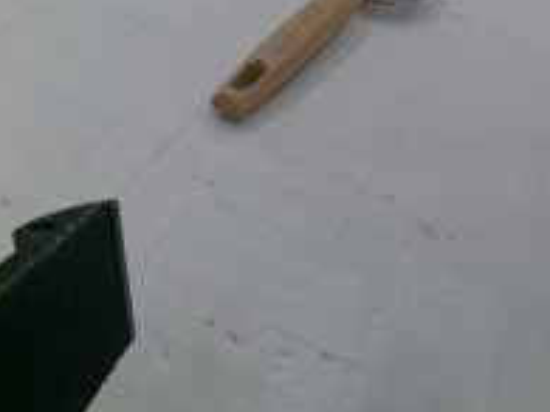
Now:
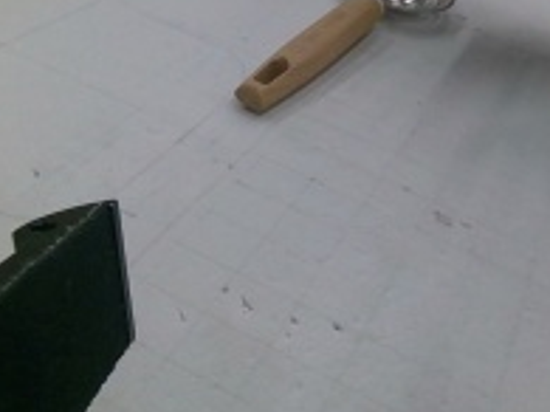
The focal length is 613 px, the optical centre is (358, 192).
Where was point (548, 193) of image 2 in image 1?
[532, 196]
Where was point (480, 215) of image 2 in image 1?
[466, 225]
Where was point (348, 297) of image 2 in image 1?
[336, 323]
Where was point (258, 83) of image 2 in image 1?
[234, 90]
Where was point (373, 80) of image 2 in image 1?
[353, 77]
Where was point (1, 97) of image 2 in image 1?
out of view
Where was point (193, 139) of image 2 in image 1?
[169, 154]
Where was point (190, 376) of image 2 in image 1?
out of view
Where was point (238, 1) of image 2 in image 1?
out of view
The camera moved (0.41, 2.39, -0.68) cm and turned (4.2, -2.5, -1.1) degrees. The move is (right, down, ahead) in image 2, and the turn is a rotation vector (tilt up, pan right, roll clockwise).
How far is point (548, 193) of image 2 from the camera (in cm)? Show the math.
Same point in image 1: (532, 196)
Lens distortion: small
Without the rotation = (532, 196) rotated by (-4.2, 2.5, 1.1) degrees = (561, 245)
Shift in y = 245 − 193 = 52 px
Pixels from centre = 245 − 192 = 53 px
Depth = (focal length × move down − pixels from centre × move ahead) ÷ shift = (613 × 2.39 − 53 × (-0.68)) ÷ 52 = (1465.07 − (-36.04)) ÷ 52 = 1501.11 ÷ 52 = 28.9 cm
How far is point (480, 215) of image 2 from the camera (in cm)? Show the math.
Same point in image 1: (466, 225)
Lens distortion: small
Without the rotation = (466, 225) rotated by (-4.2, 2.5, 1.1) degrees = (494, 273)
Shift in y = 273 − 215 = 58 px
Pixels from centre = 273 − 192 = 81 px
Depth = (focal length × move down − pixels from centre × move ahead) ÷ shift = (613 × 2.39 − 81 × (-0.68)) ÷ 58 = (1465.07 − (-55.08)) ÷ 58 = 1520.15 ÷ 58 = 26.2 cm
